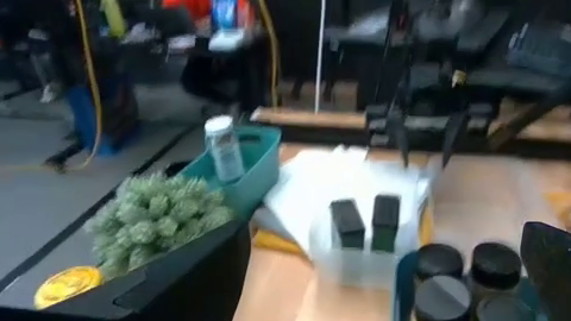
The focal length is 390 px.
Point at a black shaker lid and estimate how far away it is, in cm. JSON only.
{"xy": [441, 296], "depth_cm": 30.6}
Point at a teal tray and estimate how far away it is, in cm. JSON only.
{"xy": [246, 190], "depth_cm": 54.8}
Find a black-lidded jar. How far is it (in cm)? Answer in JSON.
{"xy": [506, 316], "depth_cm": 29.3}
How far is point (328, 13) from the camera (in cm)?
117.3
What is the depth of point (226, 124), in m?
0.632
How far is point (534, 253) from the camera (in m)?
0.099
